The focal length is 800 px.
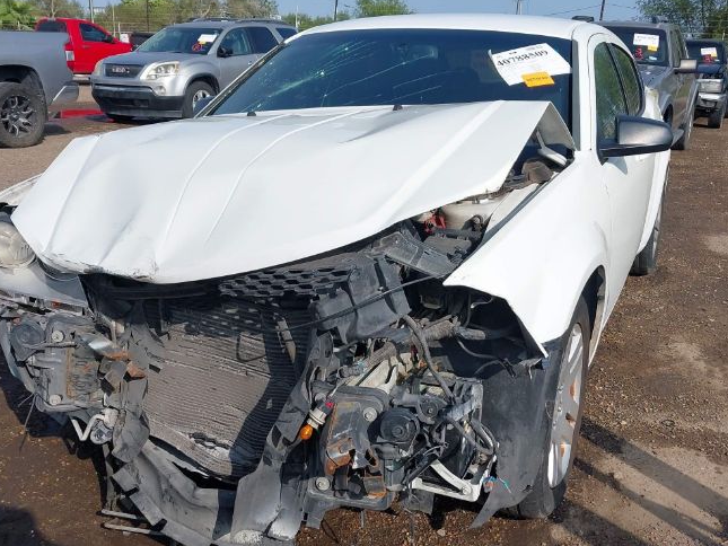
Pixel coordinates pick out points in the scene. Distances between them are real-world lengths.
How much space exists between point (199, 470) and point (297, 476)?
1.60 feet

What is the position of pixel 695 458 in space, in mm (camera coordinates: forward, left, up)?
(3523, -1475, -825)

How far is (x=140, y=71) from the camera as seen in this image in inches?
502

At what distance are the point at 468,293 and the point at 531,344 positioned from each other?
24 centimetres

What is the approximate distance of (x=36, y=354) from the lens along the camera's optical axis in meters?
2.63

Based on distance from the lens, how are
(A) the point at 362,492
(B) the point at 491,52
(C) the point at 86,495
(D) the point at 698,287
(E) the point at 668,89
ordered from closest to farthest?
1. (A) the point at 362,492
2. (C) the point at 86,495
3. (B) the point at 491,52
4. (D) the point at 698,287
5. (E) the point at 668,89

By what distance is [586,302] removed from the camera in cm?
310

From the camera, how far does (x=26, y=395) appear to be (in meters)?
4.04

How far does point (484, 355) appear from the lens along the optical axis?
2495mm

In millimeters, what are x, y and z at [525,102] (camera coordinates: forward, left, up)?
(3188, -647, 685)

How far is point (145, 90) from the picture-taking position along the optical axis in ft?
41.5

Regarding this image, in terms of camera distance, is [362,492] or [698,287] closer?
[362,492]

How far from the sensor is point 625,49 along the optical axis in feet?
17.4

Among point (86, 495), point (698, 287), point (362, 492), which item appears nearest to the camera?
point (362, 492)

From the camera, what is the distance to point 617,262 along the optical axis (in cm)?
373

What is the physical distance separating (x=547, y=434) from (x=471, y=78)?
1.87 metres

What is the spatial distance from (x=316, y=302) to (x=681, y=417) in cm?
234

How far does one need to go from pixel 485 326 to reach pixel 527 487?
0.58 m

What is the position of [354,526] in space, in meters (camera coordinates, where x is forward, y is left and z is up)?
(3.05, 0.03, -0.97)

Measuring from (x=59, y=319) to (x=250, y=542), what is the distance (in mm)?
966

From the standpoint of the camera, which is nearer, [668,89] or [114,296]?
[114,296]

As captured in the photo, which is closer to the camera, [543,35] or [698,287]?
[543,35]

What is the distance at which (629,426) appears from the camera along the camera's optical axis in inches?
149
